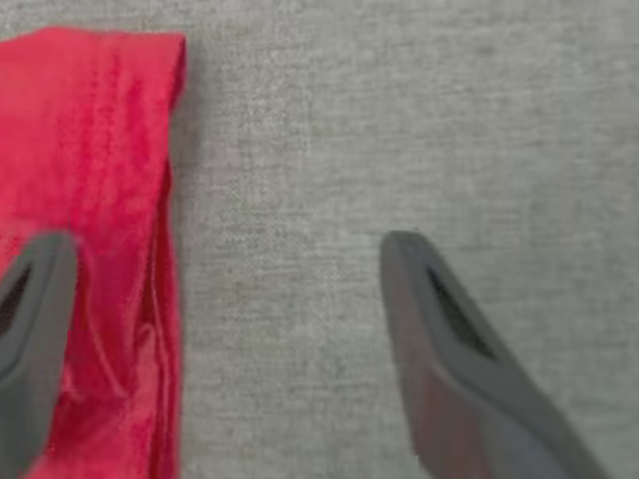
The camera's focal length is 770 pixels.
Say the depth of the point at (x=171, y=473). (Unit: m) 0.152 m
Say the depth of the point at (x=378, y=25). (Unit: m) 0.162 m
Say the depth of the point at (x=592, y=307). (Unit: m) 0.151 m
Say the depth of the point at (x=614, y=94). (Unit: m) 0.156 m
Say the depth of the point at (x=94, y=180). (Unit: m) 0.150 m
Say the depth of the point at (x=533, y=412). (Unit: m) 0.080 m
